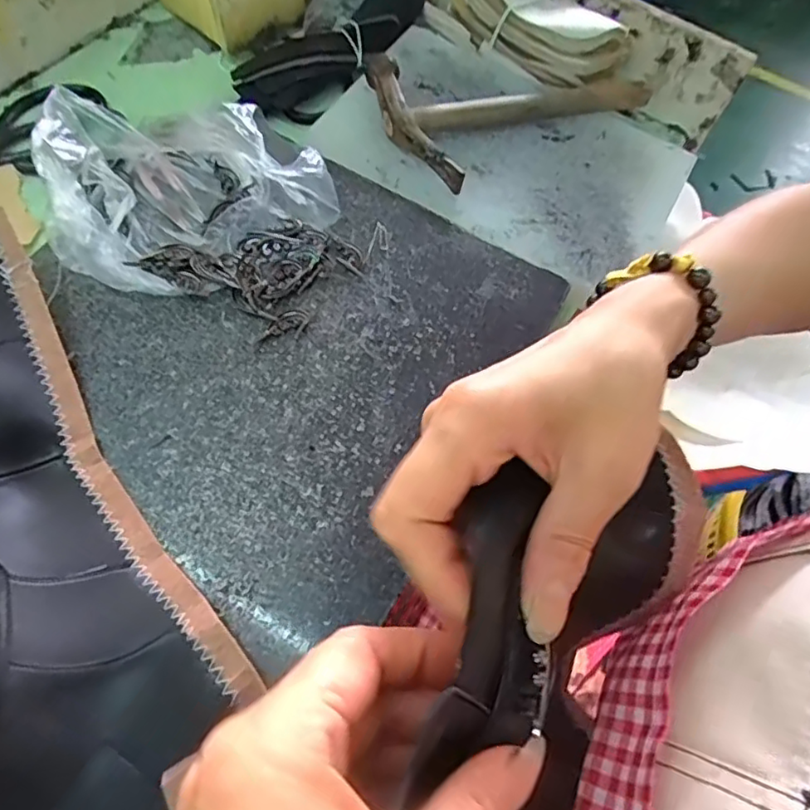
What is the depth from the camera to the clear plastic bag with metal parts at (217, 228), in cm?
40.8
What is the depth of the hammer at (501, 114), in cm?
52.1
